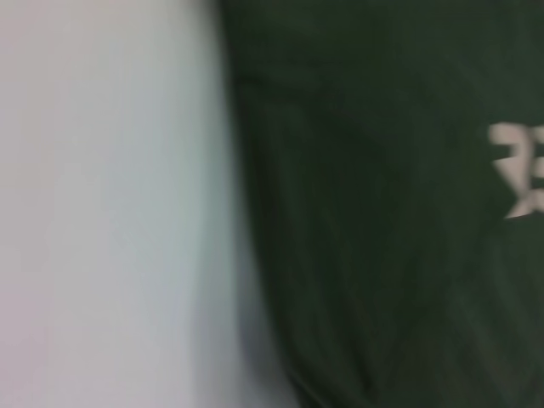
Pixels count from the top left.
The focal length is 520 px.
Query: I need to know if point column 202, row 14 is closer than 14 cm to the camera. True or false?
Result: false
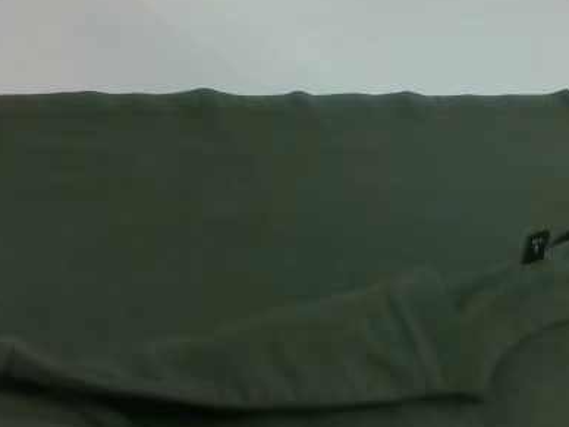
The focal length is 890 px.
Query: I need to know if point column 496, row 165 is closer than 100 cm to the camera. True or false?
Result: true
